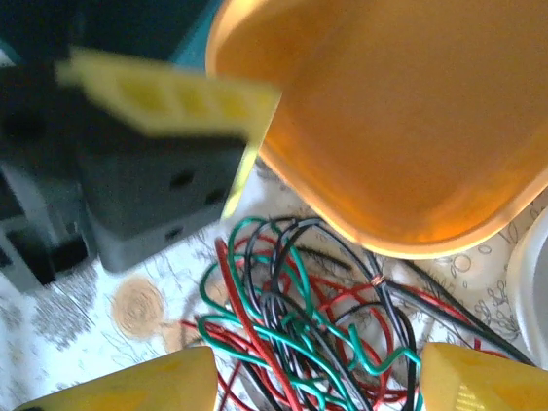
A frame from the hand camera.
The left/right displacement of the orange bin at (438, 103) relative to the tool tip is 0.070 m to the right.
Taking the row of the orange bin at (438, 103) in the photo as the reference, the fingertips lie below it.
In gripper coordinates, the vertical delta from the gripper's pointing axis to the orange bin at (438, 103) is 0.040 m up.
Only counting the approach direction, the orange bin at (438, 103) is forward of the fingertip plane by 0.152 m.
